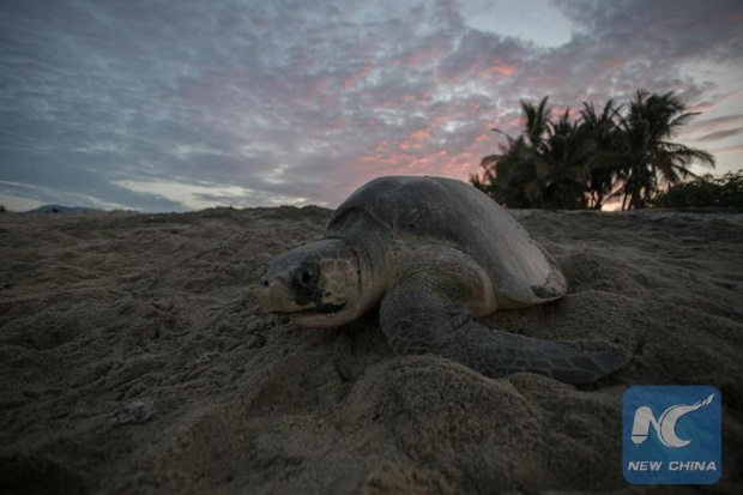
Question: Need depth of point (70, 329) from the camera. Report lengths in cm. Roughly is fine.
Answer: Roughly 77 cm

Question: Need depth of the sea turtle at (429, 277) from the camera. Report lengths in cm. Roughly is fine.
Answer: Roughly 71 cm

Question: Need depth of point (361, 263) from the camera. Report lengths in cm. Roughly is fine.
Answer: Roughly 73 cm

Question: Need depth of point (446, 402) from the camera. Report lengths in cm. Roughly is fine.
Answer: Roughly 48 cm

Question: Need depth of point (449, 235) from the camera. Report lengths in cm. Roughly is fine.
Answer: Roughly 75 cm

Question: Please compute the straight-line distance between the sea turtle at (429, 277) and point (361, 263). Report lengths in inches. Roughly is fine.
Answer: Roughly 5 in

